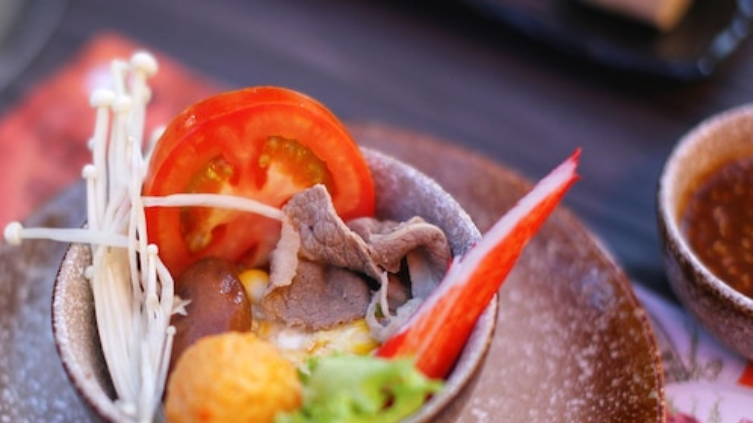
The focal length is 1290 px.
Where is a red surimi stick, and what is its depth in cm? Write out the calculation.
Position in the image: (477, 280)
Edge pixels: (413, 355), (576, 150)
Apparent span = √((576 - 413)² + (355 - 150)²) = 262 px
Real span ≈ 6.5 cm
Depth = focal length · real span / apparent span = 1290 · 6.5 / 262 = 32.0 cm
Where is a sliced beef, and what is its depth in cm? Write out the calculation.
Position in the image: (351, 251)
Edge pixels: (271, 268), (449, 256)
Apparent span = √((449 - 271)² + (268 - 256)²) = 178 px
Real span ≈ 4.8 cm
Depth = focal length · real span / apparent span = 1290 · 4.8 / 178 = 34.8 cm
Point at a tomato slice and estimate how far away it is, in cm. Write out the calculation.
Position in the image: (253, 169)
Edge pixels: (147, 212), (350, 136)
Apparent span = √((350 - 147)² + (212 - 136)²) = 217 px
Real span ≈ 5.8 cm
Depth = focal length · real span / apparent span = 1290 · 5.8 / 217 = 34.5 cm
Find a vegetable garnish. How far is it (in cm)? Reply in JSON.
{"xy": [129, 242], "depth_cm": 33.9}
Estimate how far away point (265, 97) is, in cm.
33.8
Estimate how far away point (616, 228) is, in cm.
43.5
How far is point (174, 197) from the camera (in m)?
0.338
